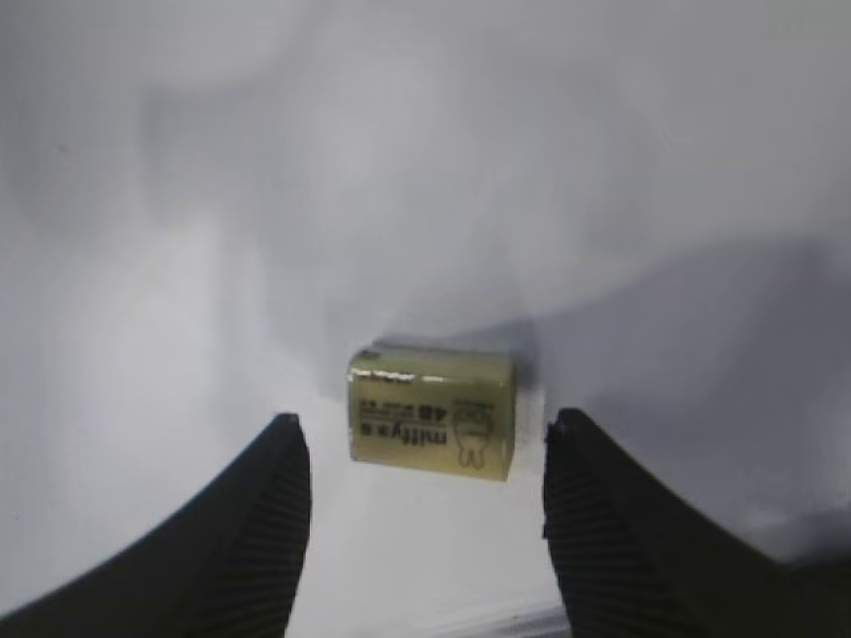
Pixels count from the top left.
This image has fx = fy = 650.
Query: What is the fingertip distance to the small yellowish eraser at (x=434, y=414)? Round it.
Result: 1 centimetre
